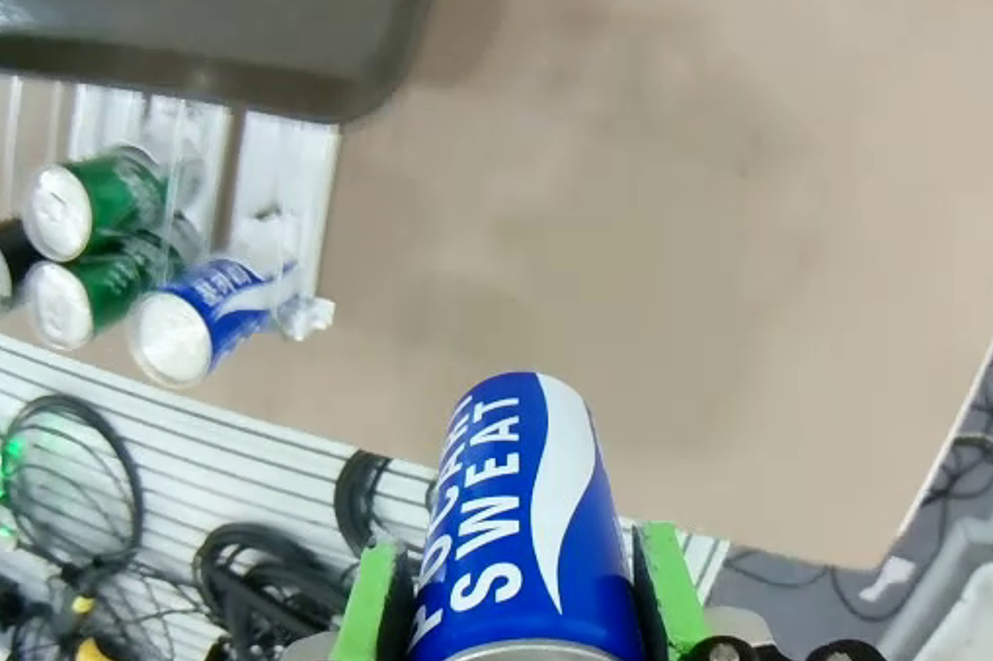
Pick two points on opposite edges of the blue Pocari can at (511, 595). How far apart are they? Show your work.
Real span ~ 4.3 cm
Edges: (413, 618), (626, 569)
Apparent span = sqrt((626 - 413)**2 + (618 - 569)**2) = 219 px
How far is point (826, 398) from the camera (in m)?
0.49
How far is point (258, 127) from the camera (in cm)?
41.2
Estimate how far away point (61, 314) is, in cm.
32.1
